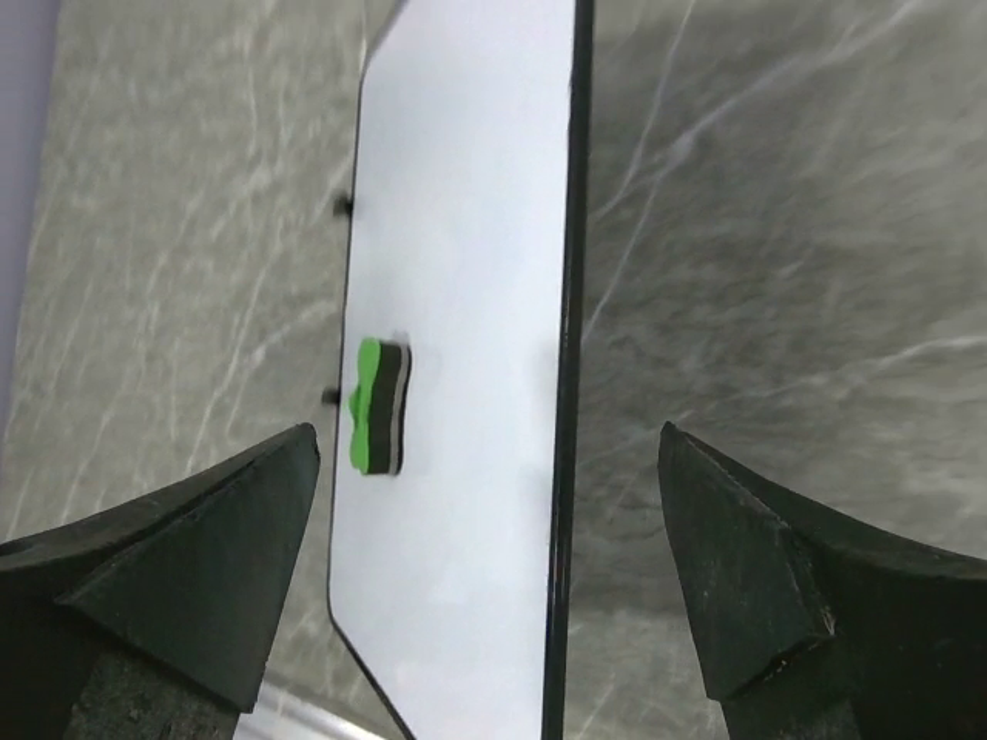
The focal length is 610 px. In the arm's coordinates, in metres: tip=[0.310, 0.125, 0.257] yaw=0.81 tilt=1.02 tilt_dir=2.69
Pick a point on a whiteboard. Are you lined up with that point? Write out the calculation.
Whiteboard: at (451, 548)
Spot straight below the gripper: (560, 435)
Gap right in the picture ≈ -0.068 m
Gap up in the picture ≈ -0.051 m
Picture right, in the arm's axes = (cos(yaw), sin(yaw)) = (cos(0.81), sin(0.81)) = (0.689, 0.724)
Picture up, in the arm's axes = (-sin(yaw), cos(yaw)) = (-0.724, 0.689)
Move = gap right × picture right + gap up × picture up = -0.068 × (0.689, 0.724) + (-0.051) × (-0.724, 0.689) = (-0.010, -0.084) m
New position = tip + move = (0.310, 0.125) + (-0.010, -0.084) = (0.300, 0.041) m
Distance to move = √((-0.010)² + (-0.084)²) = 0.085 m
Lined up (within 0.02 m)? 0.085 ≥ 0.02, so no
